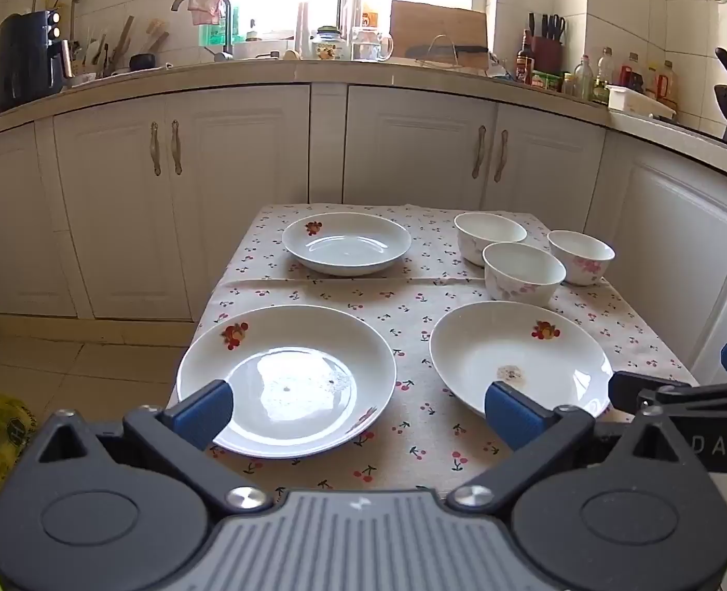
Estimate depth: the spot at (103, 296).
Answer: 40.8 inches
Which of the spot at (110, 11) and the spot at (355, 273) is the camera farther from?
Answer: The spot at (110, 11)
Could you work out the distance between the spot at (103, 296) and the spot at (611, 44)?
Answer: 76.0 inches
